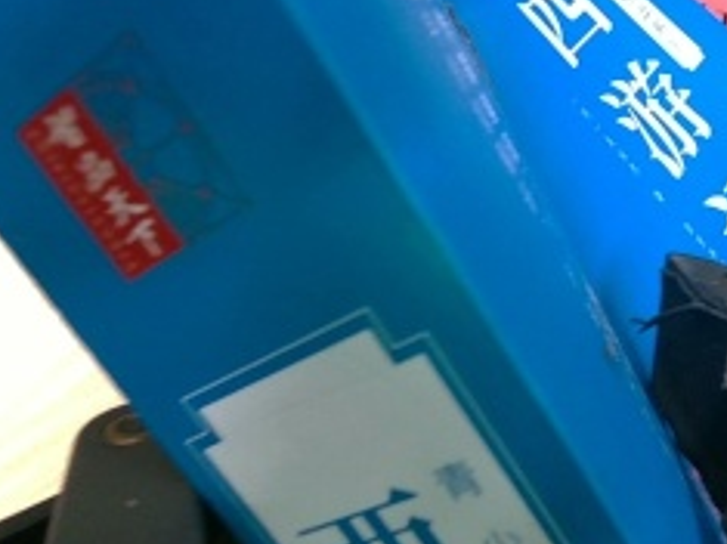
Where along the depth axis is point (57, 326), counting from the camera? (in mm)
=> Its depth is about 216 millimeters.
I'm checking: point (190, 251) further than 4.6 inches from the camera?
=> no
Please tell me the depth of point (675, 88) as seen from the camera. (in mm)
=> About 136 millimeters.
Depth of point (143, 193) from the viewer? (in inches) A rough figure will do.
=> I'd estimate 3 inches.
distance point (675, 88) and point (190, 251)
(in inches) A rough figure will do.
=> They're about 5 inches apart.
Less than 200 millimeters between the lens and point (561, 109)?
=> yes
